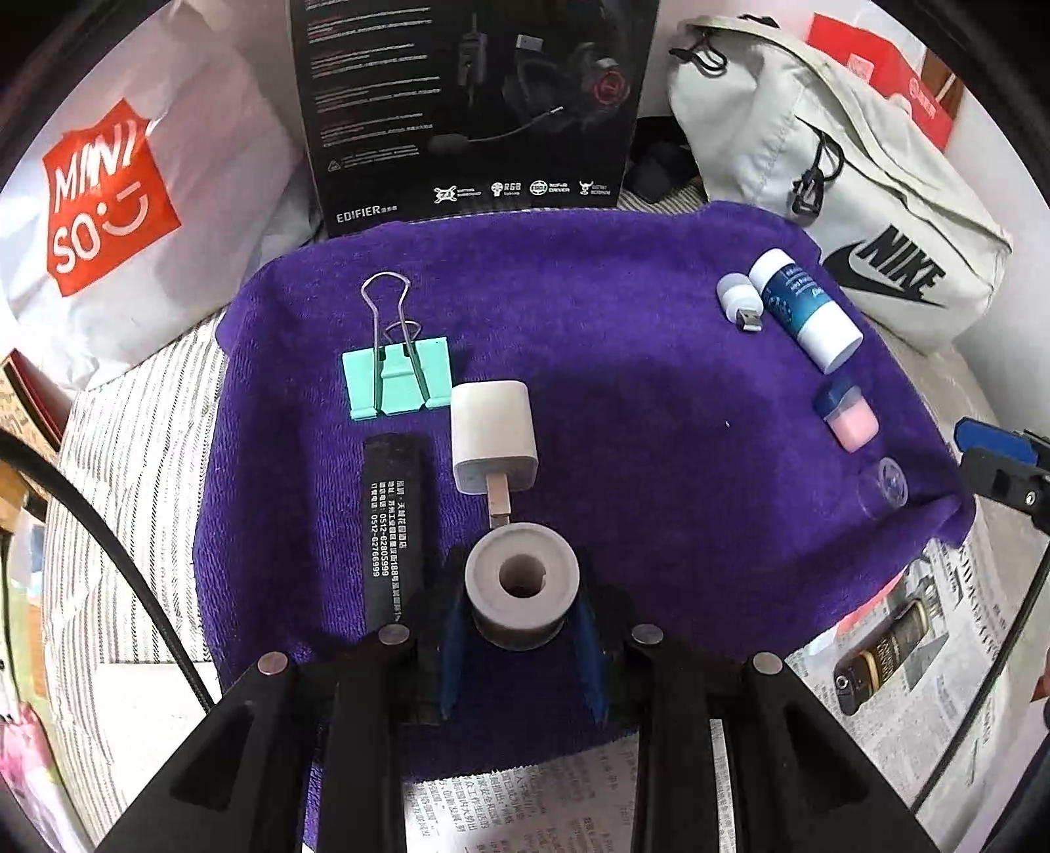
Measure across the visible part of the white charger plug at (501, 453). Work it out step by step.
Real size ≈ 2.5 cm
Opposite edges: (452, 456), (536, 451)
Apparent size = sqrt((536 - 452)^2 + (456 - 451)^2) = 84 px
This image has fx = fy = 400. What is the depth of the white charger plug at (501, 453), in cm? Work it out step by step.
Depth = focal length * real size / apparent size = 400 * 2.5 / 84 = 11.9 cm
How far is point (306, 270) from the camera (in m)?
0.156
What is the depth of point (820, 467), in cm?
15.2
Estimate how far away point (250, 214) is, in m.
0.157
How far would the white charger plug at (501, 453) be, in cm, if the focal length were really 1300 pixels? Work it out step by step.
Depth = focal length * real size / apparent size = 1300 * 2.5 / 84 = 38.7 cm
